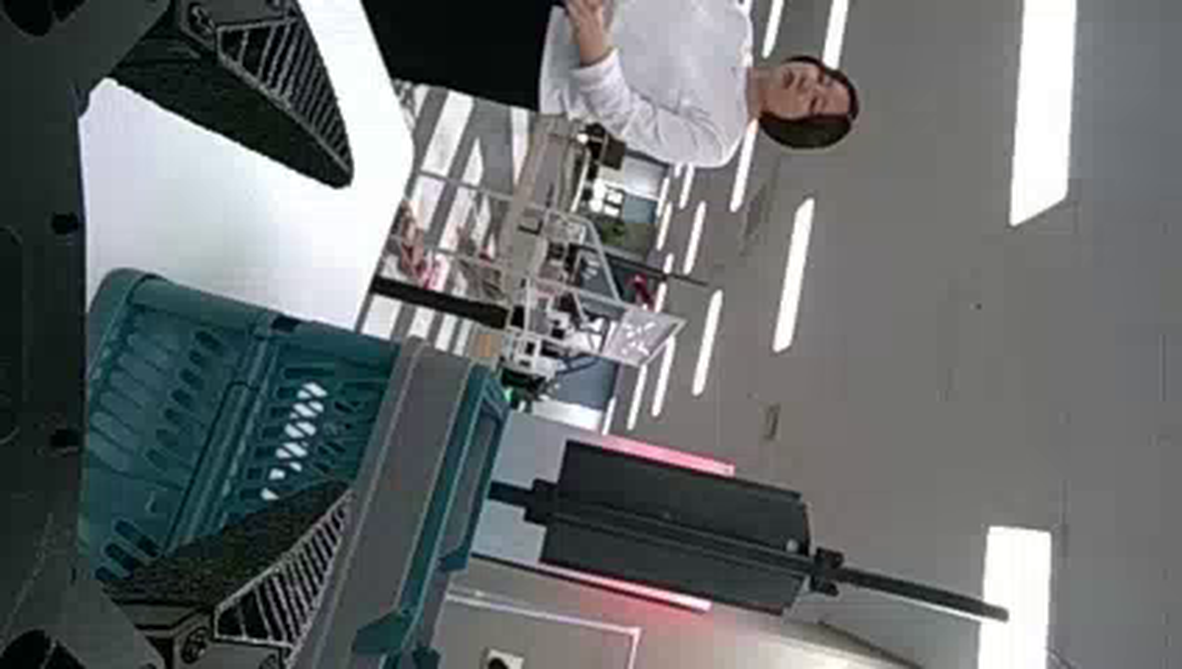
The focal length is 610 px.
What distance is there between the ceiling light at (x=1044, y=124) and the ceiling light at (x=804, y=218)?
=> around 2607 mm
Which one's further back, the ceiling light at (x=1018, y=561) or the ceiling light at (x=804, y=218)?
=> the ceiling light at (x=804, y=218)
